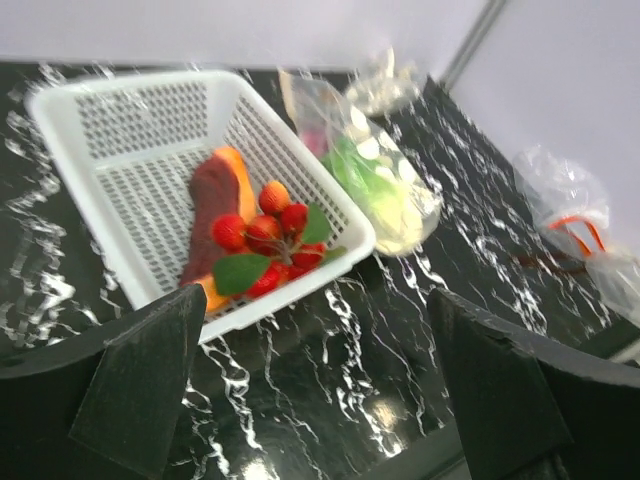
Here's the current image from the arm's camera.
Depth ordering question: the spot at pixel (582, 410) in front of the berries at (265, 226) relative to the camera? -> yes
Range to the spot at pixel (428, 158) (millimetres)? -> 773 millimetres
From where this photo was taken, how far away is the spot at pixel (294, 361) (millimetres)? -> 442 millimetres
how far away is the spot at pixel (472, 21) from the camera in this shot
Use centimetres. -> 92.4 centimetres
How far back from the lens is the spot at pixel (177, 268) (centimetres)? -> 45.9 centimetres
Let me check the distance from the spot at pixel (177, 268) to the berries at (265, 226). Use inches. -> 5.1 inches
